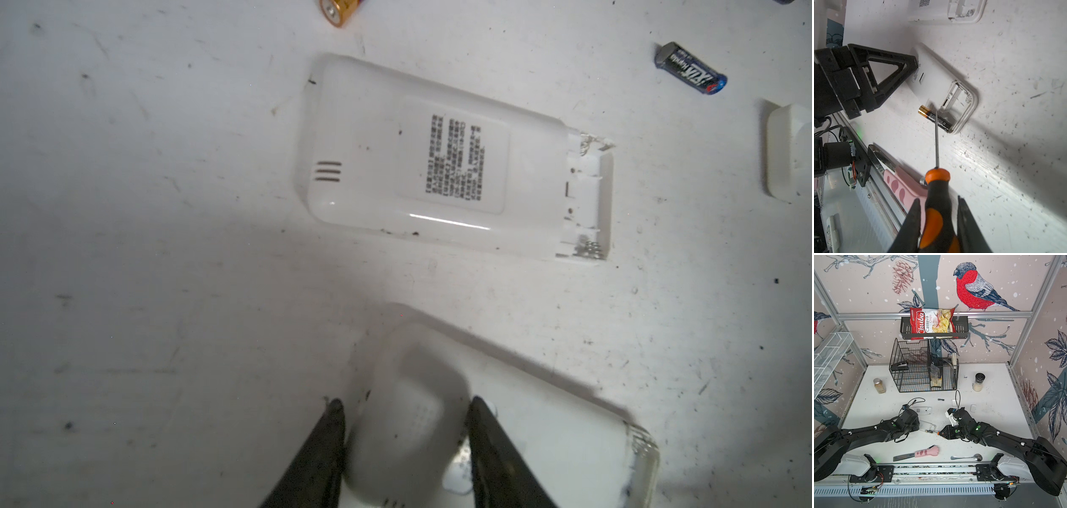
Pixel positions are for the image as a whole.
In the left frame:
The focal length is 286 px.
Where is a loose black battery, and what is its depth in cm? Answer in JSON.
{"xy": [689, 68], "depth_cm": 15.0}
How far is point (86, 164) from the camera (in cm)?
8.4
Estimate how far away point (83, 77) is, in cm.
8.4
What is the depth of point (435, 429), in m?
0.093
